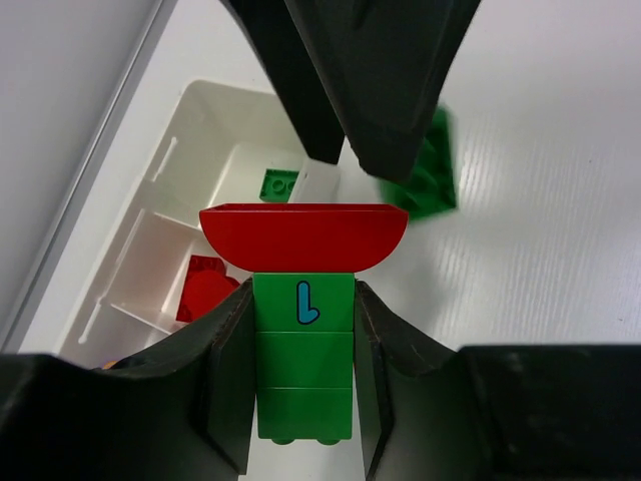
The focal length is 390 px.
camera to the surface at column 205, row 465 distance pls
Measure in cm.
7.6 centimetres.
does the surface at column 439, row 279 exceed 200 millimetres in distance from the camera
yes
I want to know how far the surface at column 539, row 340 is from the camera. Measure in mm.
Looks like 299 millimetres.
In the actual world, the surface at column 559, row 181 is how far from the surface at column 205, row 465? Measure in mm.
Around 346 millimetres.
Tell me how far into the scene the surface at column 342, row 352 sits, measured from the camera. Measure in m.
It's 0.127 metres away.
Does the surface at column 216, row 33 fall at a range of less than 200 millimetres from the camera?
no
